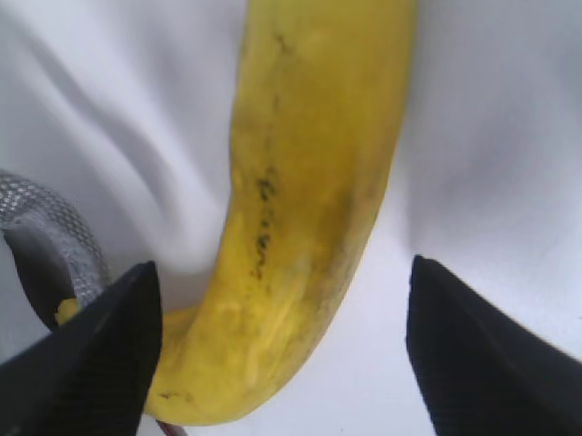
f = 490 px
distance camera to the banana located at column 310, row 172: 10 centimeters.
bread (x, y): Bread not visible.
